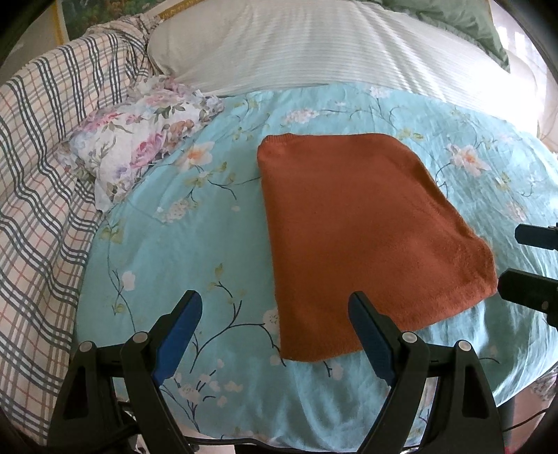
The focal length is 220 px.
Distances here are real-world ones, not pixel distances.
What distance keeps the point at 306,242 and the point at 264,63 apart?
0.53m

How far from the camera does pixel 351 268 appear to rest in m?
0.18

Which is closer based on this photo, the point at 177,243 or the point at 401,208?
the point at 401,208

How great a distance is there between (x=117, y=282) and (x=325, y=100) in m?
0.56

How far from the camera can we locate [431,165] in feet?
0.98

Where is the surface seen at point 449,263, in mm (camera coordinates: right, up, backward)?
(175, -29, -162)

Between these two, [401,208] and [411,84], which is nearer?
[401,208]

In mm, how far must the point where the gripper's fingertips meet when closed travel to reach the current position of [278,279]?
58

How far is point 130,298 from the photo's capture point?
23.1cm

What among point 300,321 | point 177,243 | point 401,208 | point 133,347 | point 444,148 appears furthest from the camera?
point 444,148

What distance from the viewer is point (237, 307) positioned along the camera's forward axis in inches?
8.25

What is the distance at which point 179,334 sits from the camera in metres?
0.08

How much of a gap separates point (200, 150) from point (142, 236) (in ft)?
0.73

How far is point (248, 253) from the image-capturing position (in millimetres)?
248

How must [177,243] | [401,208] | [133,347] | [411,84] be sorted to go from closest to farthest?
[133,347] → [401,208] → [177,243] → [411,84]

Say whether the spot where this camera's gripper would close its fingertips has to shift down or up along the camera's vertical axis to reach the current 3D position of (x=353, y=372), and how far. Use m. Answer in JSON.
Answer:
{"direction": "down", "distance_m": 0.083}

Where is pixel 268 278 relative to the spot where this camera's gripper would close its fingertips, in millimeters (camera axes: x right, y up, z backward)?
(-6, -11, -94)

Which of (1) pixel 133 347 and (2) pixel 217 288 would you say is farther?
(2) pixel 217 288

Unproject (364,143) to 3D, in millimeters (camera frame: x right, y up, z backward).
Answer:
(136, 138, -285)

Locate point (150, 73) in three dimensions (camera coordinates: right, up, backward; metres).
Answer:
(-0.399, 0.519, -0.463)

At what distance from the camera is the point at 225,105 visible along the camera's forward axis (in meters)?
0.50

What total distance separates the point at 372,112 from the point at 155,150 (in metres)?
0.51

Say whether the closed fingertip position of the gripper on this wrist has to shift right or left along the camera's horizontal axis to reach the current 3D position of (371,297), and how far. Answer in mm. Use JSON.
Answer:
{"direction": "right", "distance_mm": 81}

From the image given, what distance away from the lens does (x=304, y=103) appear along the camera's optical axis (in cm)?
43.8

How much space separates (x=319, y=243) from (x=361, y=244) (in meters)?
0.04

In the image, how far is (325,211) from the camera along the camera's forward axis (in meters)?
0.22

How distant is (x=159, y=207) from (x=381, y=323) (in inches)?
14.29
